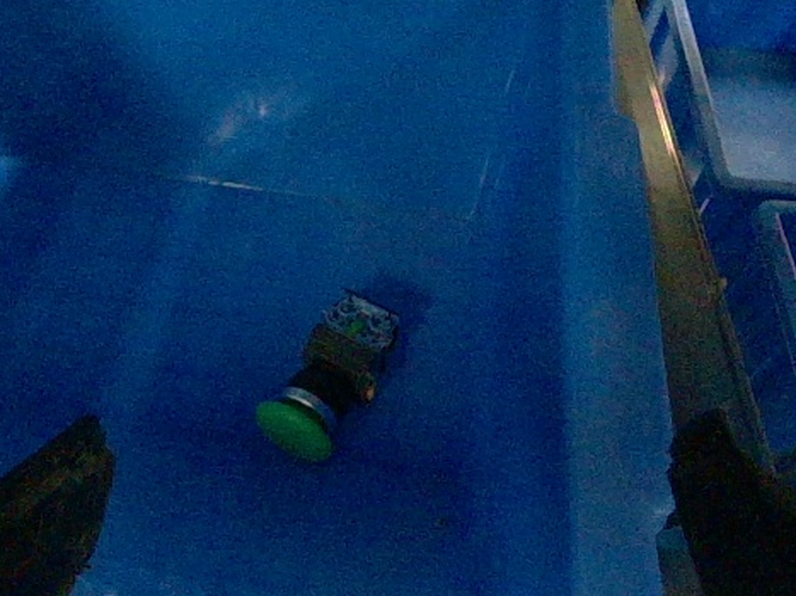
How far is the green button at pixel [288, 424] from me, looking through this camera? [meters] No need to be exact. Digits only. 0.29
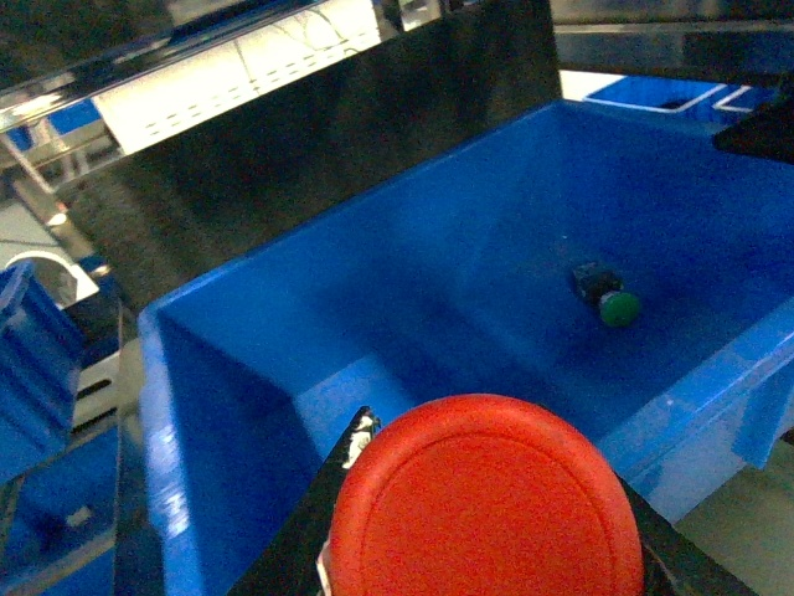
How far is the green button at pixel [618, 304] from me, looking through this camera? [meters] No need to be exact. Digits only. 0.47
